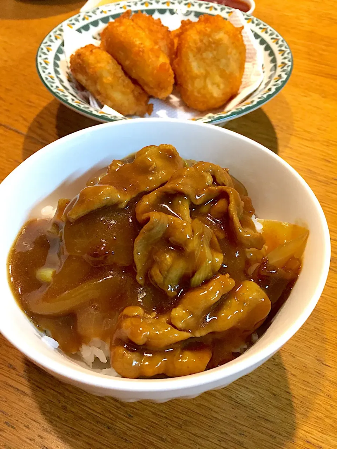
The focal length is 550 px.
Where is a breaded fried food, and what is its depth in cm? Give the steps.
Location: (209, 62)
Edges: (202, 110), (216, 15)
Size in pixels = √((216 − 202)² + (110 − 15)²) = 96 px
Real size ≈ 7.4 cm
Distance from the camera = focal length × real size ÷ size in pixels = 550 × 7.4 ÷ 96 = 42.4 cm
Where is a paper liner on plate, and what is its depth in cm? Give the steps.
Location: (175, 98)
Edges: (60, 67), (261, 73)
Size in pixels = √((261 − 60)² + (73 − 67)²) = 201 px
Real size ≈ 16.5 cm
Distance from the camera = focal length × real size ÷ size in pixels = 550 × 16.5 ÷ 201 = 45.1 cm
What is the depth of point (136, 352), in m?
0.269
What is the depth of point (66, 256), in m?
0.293
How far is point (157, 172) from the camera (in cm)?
30.0
